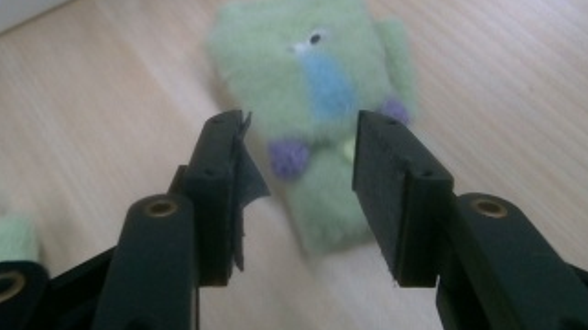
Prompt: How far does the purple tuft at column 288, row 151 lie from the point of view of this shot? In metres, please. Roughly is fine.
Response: Estimated at 0.14m.

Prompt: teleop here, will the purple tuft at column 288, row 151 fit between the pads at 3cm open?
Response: Yes

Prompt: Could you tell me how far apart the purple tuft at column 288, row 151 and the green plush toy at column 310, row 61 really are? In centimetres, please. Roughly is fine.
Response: Somewhere around 3cm.

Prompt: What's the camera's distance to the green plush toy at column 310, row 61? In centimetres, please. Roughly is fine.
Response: It's 15cm away.

